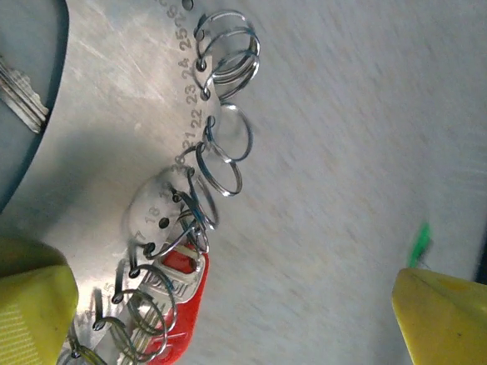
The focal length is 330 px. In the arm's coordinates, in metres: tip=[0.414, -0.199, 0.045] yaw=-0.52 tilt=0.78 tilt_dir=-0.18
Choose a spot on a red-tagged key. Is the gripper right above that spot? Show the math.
Red-tagged key: at (185, 294)
Where the gripper would land: (174, 246)
Offset right in the image ≈ 0.002 m
Offset up in the image ≈ -0.020 m
Image right, in the arm's axes = (cos(yaw), sin(yaw)) = (cos(-0.52), sin(-0.52)) = (0.868, -0.497)
Image up, in the arm's axes = (-sin(yaw), cos(yaw)) = (0.497, 0.868)
Move = offset right * image right + offset up * image up = 0.002 * (0.868, -0.497) + (-0.020) * (0.497, 0.868) = (-0.008, -0.018) m
New position = tip + move = (0.414, -0.199) + (-0.008, -0.018) = (0.406, -0.217) m
Length of the move = sqrt((-0.008)^2 + (-0.018)^2) = 0.01970 m
Lined up (within 0.02 m)? 0.01970 < 0.02, so yes
